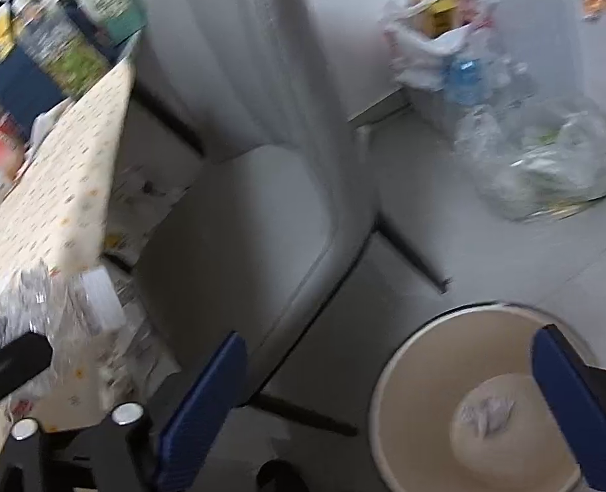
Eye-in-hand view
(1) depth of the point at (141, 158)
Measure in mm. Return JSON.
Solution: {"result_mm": 1161}
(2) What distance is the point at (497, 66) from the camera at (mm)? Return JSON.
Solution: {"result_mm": 791}
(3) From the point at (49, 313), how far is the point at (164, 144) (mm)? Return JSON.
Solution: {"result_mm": 1089}
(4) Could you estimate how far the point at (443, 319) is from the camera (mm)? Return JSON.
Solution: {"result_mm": 411}
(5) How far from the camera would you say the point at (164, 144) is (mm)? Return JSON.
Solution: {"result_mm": 1156}
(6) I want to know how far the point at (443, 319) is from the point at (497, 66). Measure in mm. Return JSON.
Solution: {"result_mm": 685}
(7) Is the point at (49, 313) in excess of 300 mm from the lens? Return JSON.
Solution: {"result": false}
